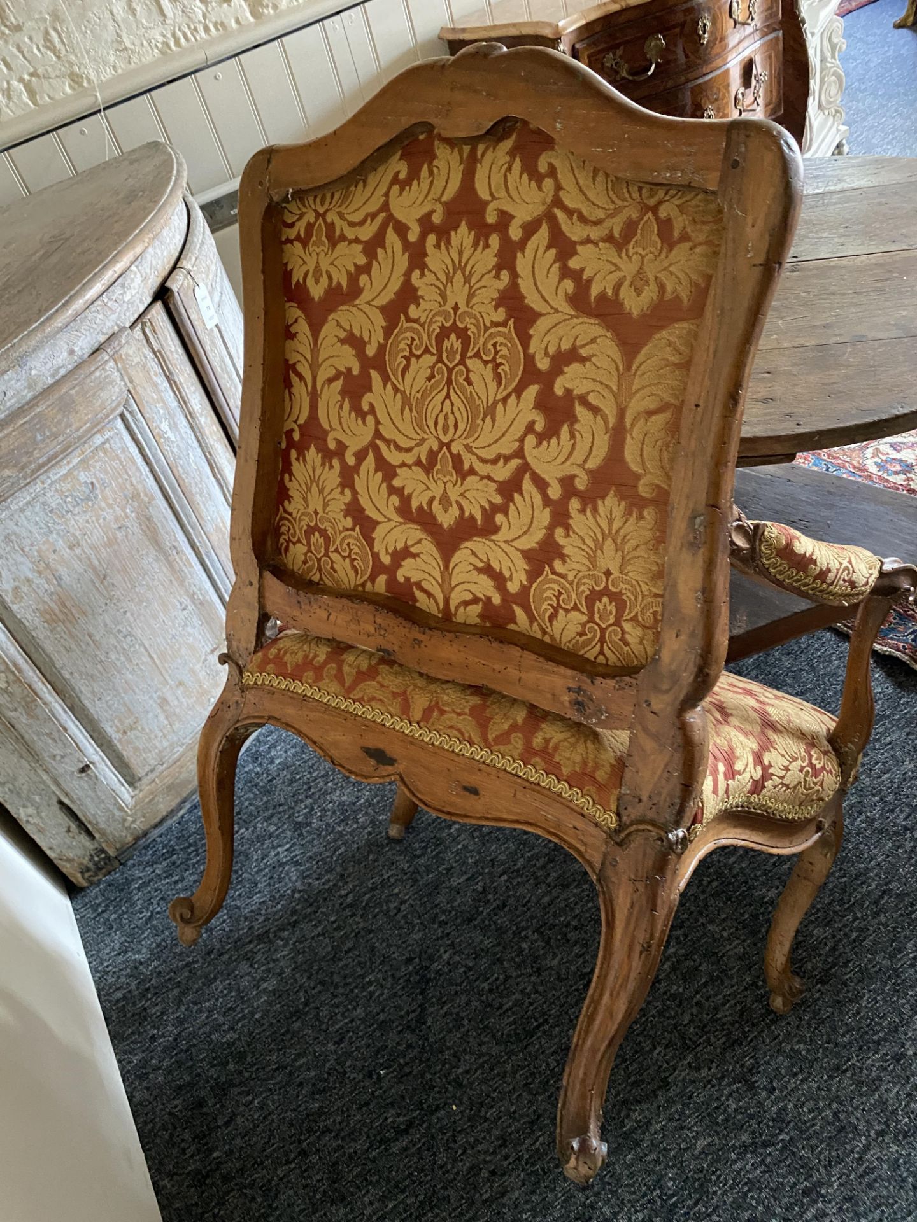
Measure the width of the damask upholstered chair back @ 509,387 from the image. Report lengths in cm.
That'd be about 64.7 centimeters.

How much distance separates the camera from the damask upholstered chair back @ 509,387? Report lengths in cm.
Around 122.3 centimeters.

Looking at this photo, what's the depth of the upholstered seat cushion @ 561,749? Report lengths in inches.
That's 50.4 inches.

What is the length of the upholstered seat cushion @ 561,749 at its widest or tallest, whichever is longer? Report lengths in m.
Roughly 0.673 meters.

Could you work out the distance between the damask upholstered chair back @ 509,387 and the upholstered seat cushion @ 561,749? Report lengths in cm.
Straight line: 38.0 centimeters.

